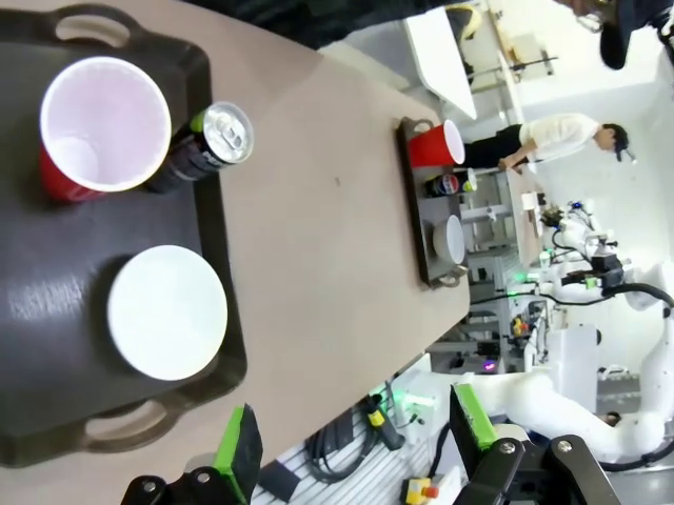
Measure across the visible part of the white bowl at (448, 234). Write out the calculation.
True size ≈ 9.6 cm
Edge pixels: (445, 222), (452, 264)
Size in pixels = √((452 - 445)² + (264 - 222)²) = 43 px
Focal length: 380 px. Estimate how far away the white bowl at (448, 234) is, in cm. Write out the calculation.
Depth = focal length × true size / size in pixels = 380 × 9.6 / 43 = 84.8 cm
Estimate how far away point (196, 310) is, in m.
0.323
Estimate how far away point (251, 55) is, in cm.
47.2
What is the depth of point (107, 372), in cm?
28.8
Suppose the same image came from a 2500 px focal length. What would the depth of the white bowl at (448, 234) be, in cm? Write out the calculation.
Depth = focal length × true size / size in pixels = 2500 × 9.6 / 43 = 558.1 cm
